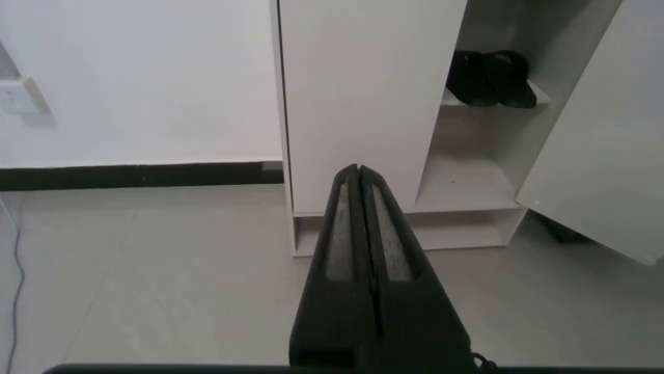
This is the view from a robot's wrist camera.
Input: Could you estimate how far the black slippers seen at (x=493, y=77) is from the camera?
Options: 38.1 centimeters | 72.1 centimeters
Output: 72.1 centimeters
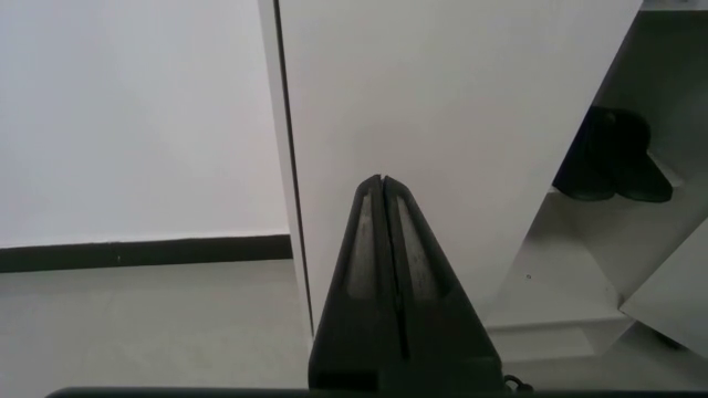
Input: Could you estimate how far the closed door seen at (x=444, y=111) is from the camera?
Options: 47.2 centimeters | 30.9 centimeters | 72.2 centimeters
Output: 30.9 centimeters
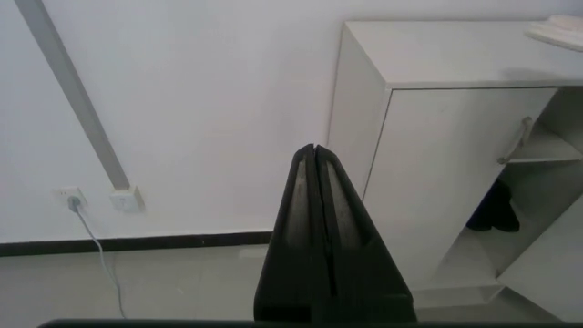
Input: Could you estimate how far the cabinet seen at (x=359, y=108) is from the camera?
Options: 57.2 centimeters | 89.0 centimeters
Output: 57.2 centimeters
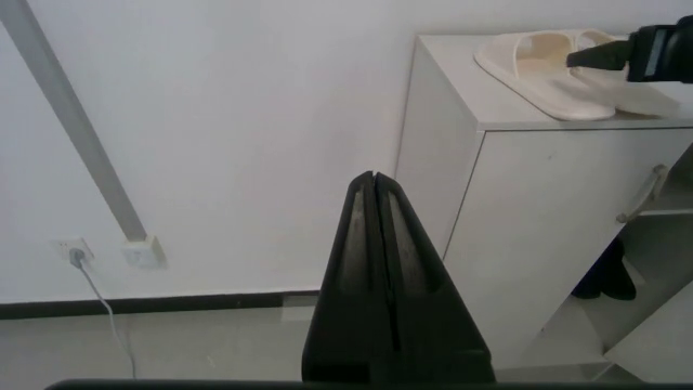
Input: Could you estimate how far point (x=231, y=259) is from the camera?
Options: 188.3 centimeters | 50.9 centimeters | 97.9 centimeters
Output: 97.9 centimeters
